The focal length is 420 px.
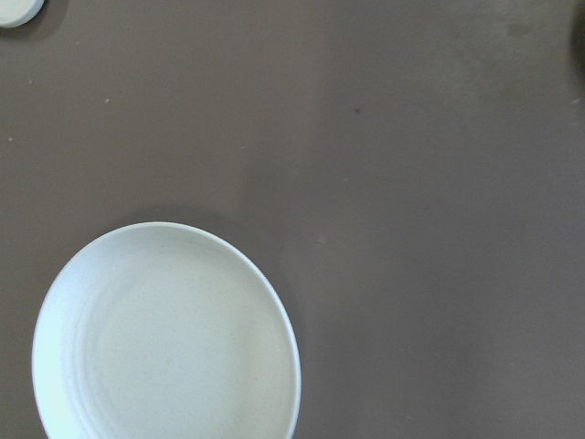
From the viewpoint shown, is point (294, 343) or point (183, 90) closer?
point (294, 343)

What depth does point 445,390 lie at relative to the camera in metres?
0.27

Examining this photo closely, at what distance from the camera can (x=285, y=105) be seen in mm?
299

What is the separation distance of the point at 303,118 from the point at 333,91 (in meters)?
0.03

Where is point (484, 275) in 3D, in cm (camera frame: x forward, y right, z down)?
(26.4, 11.9, 3.6)

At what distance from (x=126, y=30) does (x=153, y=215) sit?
14.8 cm

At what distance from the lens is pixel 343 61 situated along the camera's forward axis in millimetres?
292

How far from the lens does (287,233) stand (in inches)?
11.61

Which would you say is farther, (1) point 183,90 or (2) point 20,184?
(2) point 20,184

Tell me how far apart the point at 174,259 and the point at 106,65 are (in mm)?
165

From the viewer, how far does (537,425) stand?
0.829 feet

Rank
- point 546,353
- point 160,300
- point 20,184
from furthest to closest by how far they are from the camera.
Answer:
point 20,184 > point 160,300 > point 546,353

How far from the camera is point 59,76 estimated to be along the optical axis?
0.34 meters

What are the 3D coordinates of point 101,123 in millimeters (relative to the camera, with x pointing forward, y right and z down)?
(333, -151, -75)

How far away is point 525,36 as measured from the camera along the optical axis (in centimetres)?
26.6

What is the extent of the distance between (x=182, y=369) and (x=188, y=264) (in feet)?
0.25

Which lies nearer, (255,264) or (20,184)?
(255,264)

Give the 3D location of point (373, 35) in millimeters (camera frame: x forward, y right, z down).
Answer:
(288, 54, -125)

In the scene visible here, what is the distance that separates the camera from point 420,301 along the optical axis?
27.2 centimetres

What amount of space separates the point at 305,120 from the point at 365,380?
0.590 ft

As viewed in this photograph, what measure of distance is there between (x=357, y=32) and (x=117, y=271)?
0.25m

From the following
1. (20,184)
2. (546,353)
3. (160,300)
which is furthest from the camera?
(20,184)

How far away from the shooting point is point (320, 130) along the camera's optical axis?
0.960 ft
